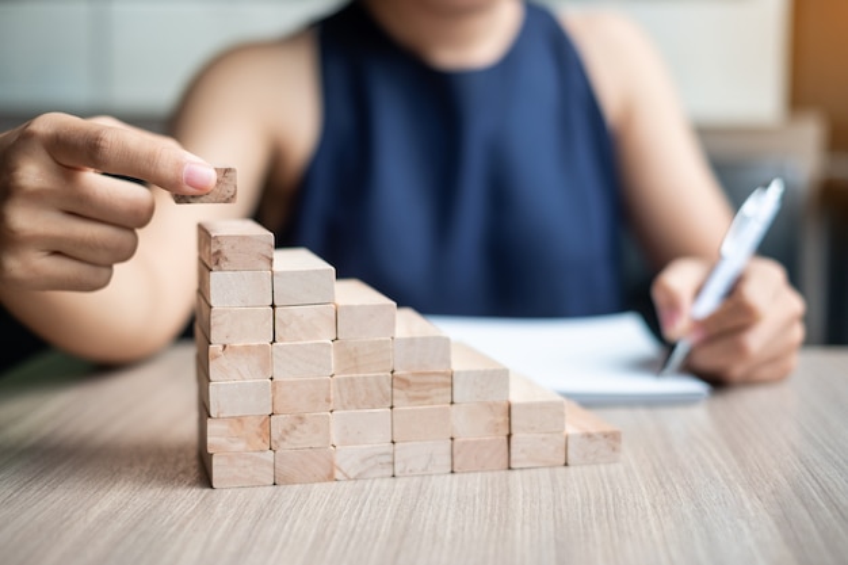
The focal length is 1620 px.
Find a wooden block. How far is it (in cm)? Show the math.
Location: (235, 245)
Edge pixels: (198, 239), (272, 251)
Apparent span = √((272 - 198)² + (251 - 239)²) = 75 px
Actual span ≈ 3.1 cm
Depth = focal length · actual span / apparent span = 1620 · 3.1 / 75 = 67.0 cm
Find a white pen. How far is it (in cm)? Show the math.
Location: (730, 260)
Edge pixels: (665, 374), (778, 179)
Apparent span = √((778 - 665)² + (374 - 179)²) = 225 px
Actual span ≈ 12.0 cm
Depth = focal length · actual span / apparent span = 1620 · 12.0 / 225 = 86.4 cm
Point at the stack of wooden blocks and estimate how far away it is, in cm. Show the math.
Location: (354, 378)
Edge pixels: (195, 325), (614, 459)
Apparent span = √((614 - 195)² + (459 - 325)²) = 440 px
Actual span ≈ 18.5 cm
Depth = focal length · actual span / apparent span = 1620 · 18.5 / 440 = 68.1 cm
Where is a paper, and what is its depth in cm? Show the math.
Location: (580, 355)
Edge pixels: (428, 317), (707, 385)
Apparent span = √((707 - 428)² + (385 - 317)²) = 287 px
Actual span ≈ 15.7 cm
Depth = focal length · actual span / apparent span = 1620 · 15.7 / 287 = 88.6 cm
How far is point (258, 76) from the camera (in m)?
1.131
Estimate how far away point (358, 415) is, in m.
0.685
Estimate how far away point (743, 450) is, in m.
0.733
